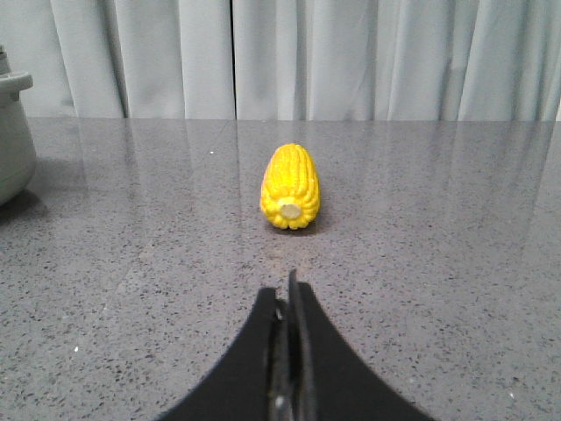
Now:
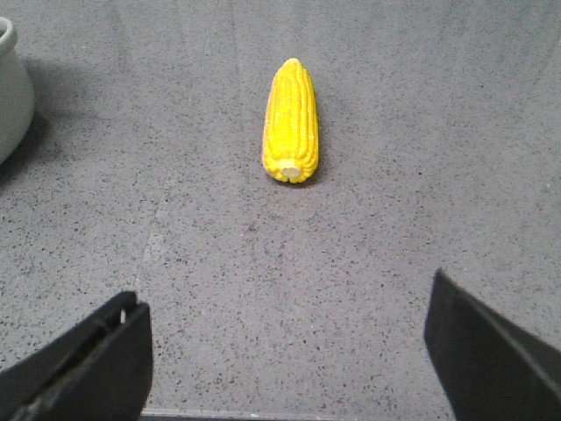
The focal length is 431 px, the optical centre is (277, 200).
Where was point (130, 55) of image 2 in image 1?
[137, 154]
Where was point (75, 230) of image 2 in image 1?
[45, 267]
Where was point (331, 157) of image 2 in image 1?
[333, 214]
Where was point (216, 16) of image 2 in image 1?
[222, 134]
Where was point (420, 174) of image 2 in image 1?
[430, 226]
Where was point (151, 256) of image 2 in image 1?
[126, 288]
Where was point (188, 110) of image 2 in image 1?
[187, 185]
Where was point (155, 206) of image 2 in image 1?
[140, 249]
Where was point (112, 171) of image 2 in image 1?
[99, 224]
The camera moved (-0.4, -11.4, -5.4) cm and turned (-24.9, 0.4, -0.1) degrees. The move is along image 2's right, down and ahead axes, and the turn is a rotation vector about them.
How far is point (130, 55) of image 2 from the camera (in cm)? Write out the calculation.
In image 1: (137, 154)
Lens distortion: small
With the camera's turn undone = (137, 154) rotated by (24.9, -0.4, 0.1) degrees = (111, -60)
Parallax in y = -60 - 55 = -115 px
Pixels from centre = -60 - 200 = -260 px
Depth = (focal length · move down - pixels from centre · move ahead) / parallax = (431 · (-11.4) - (-260) · (-5.4)) / (-115) = (-4913.4 - 1404) / (-115) = -6317.4 / (-115) = 54.9 cm
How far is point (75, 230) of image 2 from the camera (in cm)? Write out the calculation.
In image 1: (45, 267)
Lens distortion: small
With the camera's turn undone = (45, 267) rotated by (24.9, -0.4, 0.1) degrees = (34, 75)
Parallax in y = 75 - 230 = -155 px
Pixels from centre = 75 - 200 = -125 px
Depth = (focal length · move down - pixels from centre · move ahead) / parallax = (431 · (-11.4) - (-125) · (-5.4)) / (-155) = (-4913.4 - 675) / (-155) = -5588.4 / (-155) = 36.1 cm
